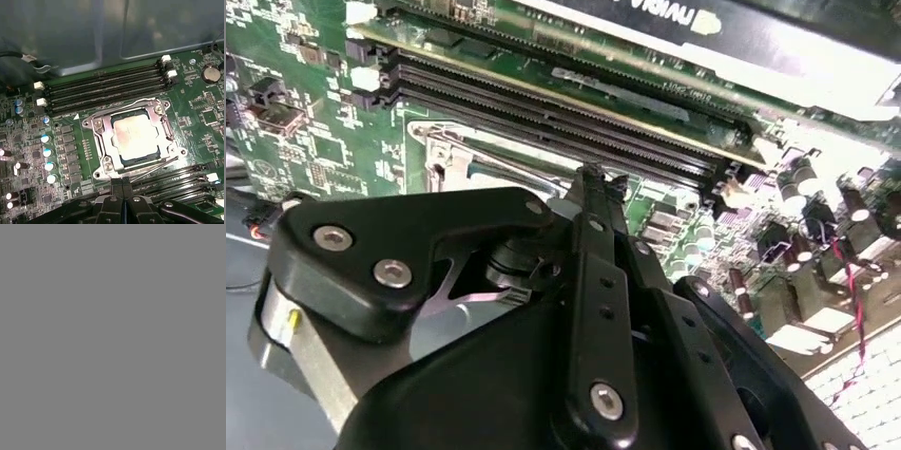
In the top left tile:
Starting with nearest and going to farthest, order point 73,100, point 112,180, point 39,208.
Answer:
point 112,180
point 39,208
point 73,100

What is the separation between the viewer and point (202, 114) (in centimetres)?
21.4

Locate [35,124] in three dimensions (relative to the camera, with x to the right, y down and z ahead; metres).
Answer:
(-0.084, 0.014, 0.201)

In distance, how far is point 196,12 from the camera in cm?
17.6

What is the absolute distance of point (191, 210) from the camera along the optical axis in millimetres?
99

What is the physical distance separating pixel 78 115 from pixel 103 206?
12.2 centimetres

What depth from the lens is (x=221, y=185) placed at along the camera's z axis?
0.568 ft

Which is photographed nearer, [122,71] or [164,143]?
[164,143]

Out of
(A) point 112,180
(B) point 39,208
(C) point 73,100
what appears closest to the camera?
(A) point 112,180

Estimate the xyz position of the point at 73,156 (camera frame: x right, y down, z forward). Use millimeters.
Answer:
(-39, 46, 186)

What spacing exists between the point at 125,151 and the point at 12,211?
12.4 centimetres

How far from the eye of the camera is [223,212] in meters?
0.154

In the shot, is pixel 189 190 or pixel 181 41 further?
pixel 181 41

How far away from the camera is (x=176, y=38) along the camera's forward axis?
21.1cm

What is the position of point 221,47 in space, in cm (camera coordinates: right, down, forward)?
(14.8, -8.7, 25.2)

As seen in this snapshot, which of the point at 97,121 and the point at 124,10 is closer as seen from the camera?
the point at 124,10

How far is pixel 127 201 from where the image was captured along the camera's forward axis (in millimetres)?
111

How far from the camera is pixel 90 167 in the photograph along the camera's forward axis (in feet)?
0.626

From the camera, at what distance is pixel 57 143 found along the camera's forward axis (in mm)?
196

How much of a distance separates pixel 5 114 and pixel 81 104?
3.39 inches

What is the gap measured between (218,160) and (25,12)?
227 mm

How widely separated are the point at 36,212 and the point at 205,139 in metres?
0.192

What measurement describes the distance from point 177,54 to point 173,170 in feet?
0.469
